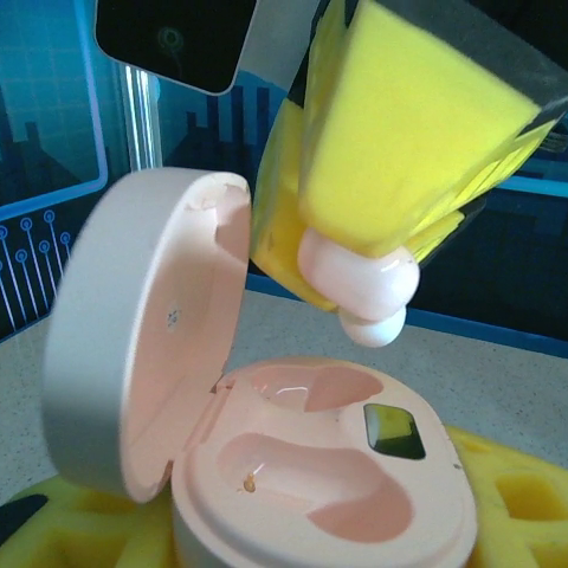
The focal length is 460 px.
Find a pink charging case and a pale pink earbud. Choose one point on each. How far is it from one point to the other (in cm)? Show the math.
Pink charging case: pixel (327, 478), depth ≈ 6.2 cm
Pale pink earbud: pixel (367, 290), depth ≈ 7.1 cm
Gap across the image ≈ 2.6 cm
Depth gap = 7.1 − 6.2 = 0.9 cm
Total distance = √(gap across the image² + depth gap²) = √(2.6² + 0.9²) = 2.8 cm
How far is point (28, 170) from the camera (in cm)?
59.4
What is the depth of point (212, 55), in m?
0.14
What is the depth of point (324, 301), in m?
0.08
